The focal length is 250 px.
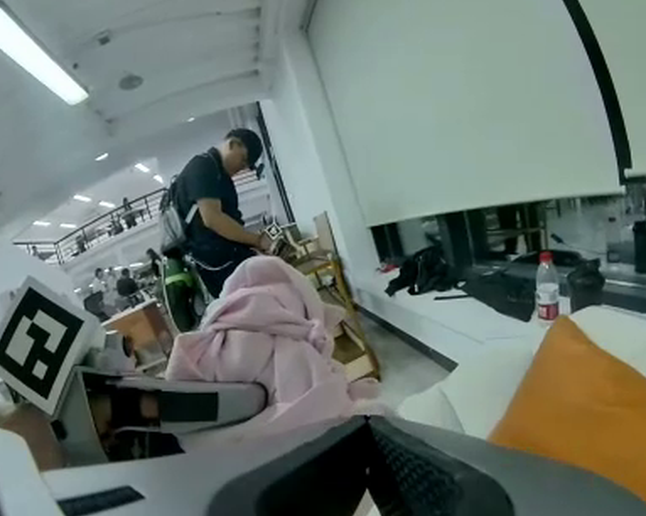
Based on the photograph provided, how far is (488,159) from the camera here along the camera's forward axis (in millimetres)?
720

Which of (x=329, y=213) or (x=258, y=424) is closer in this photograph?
(x=258, y=424)

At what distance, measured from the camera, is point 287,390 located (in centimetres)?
17.8

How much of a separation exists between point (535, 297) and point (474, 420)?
503mm

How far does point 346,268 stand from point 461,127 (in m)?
1.524

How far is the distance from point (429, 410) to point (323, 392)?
1.590 feet

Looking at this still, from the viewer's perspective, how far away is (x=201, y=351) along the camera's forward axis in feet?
0.660

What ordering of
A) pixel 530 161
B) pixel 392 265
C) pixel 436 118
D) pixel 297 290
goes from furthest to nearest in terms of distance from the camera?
pixel 392 265 > pixel 436 118 > pixel 530 161 > pixel 297 290

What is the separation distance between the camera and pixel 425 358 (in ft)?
3.988

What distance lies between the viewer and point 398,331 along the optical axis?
1491 millimetres

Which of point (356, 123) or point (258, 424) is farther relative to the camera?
point (356, 123)

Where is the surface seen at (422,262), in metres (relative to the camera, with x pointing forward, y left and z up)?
(1.277, -0.521, -0.015)

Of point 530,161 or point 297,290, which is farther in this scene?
point 530,161

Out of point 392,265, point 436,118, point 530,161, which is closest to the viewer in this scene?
point 530,161

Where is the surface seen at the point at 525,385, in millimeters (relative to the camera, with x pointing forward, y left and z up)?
(315, -340, -215)

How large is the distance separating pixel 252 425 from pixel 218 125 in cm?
756.5

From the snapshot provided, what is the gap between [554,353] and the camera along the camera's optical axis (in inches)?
11.01

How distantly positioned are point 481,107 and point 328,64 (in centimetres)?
141.7

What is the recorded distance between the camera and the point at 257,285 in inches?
9.88

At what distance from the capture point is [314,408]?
0.540ft

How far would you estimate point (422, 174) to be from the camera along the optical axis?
1102 millimetres

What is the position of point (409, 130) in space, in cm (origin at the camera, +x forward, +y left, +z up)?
(109.4, -37.6, 60.2)

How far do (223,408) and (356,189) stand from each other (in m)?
1.890
